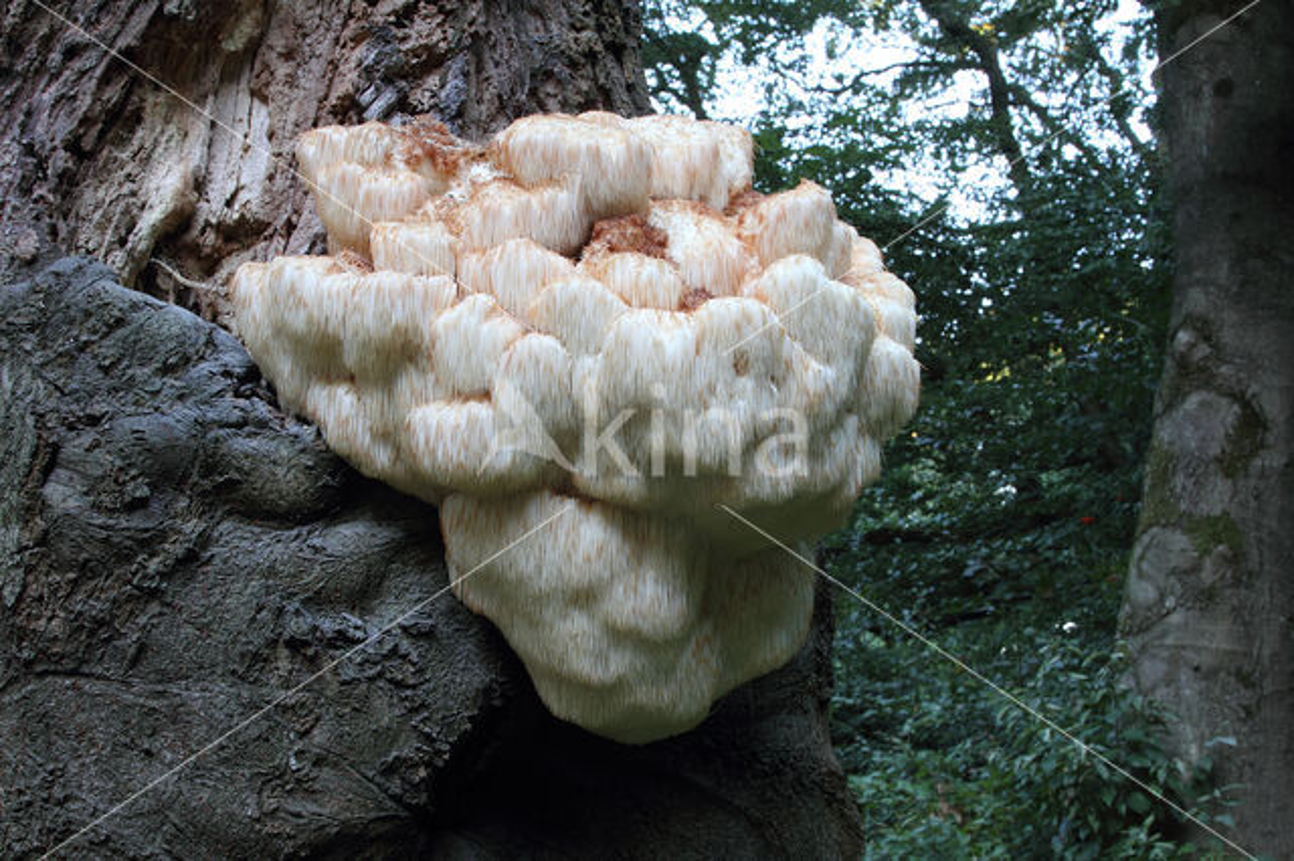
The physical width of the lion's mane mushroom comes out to 39.0 cm.
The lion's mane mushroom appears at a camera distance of 88.8 cm.
